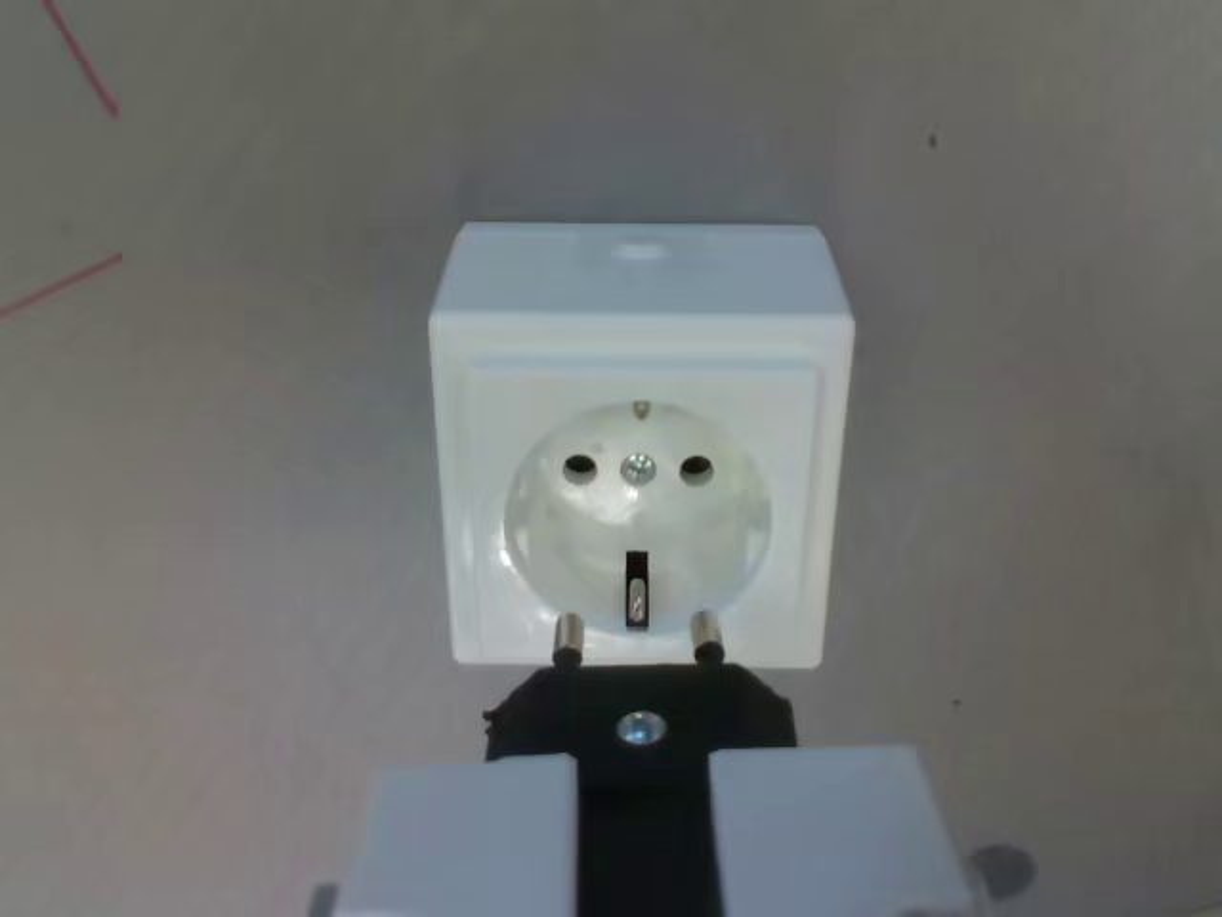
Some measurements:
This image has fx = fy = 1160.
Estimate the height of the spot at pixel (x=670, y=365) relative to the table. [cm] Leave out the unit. 5.1
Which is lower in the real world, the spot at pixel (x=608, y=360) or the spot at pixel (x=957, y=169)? spot at pixel (x=957, y=169)
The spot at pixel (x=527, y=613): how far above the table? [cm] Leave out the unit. 5.2
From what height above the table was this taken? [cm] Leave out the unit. 20.2
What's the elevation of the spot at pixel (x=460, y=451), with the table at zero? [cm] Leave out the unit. 5.0
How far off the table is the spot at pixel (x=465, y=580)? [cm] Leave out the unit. 5.0
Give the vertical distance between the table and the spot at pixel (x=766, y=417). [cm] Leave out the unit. 5.3
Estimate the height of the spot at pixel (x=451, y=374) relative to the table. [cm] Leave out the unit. 5.1
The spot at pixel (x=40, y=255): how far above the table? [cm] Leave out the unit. 0.0
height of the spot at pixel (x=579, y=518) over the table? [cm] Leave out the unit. 3.4
